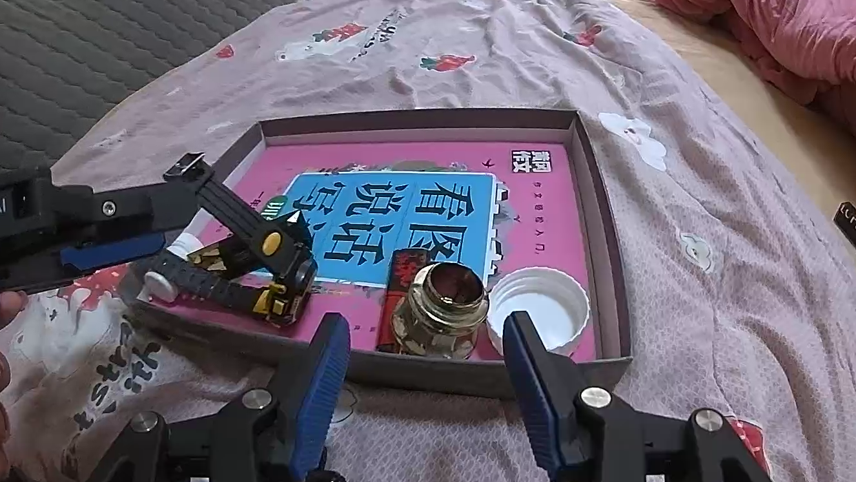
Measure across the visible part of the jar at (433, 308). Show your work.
Actual size ≈ 4.2 cm
Edges: (396, 305), (487, 314)
Size in pixels = √((487 − 396)² + (314 − 305)²) = 91 px
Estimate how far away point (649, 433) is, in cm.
6.6
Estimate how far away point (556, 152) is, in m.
0.307
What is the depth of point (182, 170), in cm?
16.0
